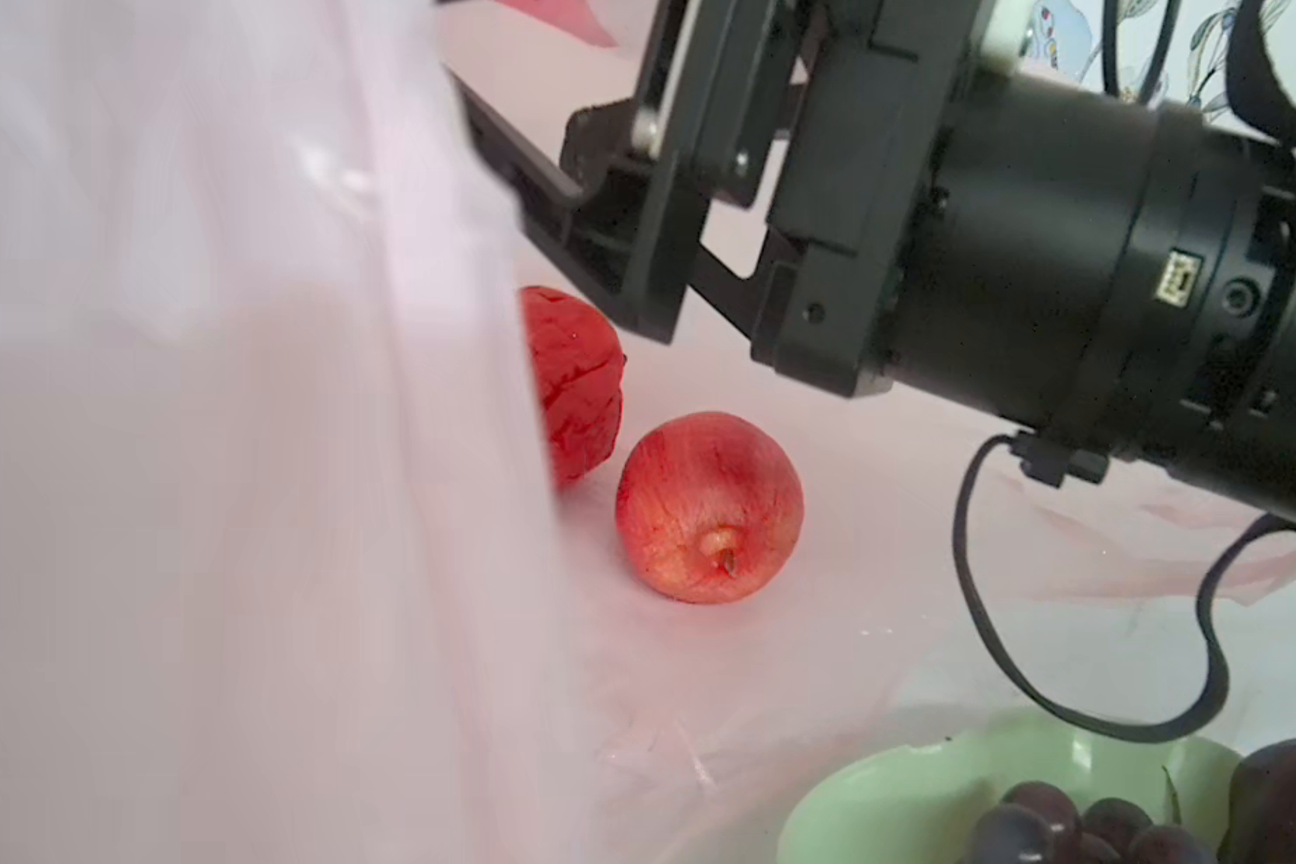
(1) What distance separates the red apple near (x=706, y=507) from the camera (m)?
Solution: 0.299 m.
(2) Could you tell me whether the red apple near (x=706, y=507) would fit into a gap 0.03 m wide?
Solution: No.
